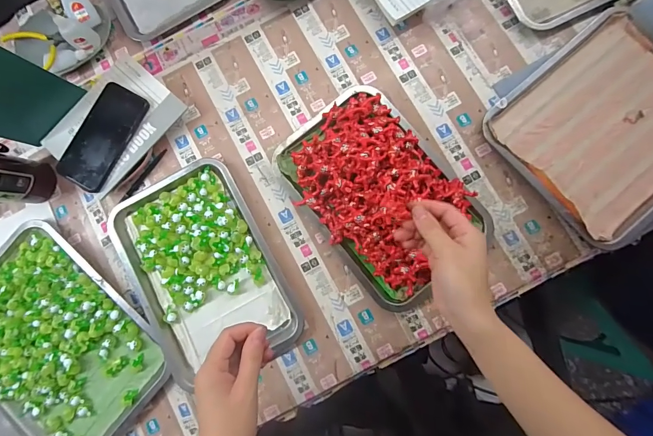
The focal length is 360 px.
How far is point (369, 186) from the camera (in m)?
0.490
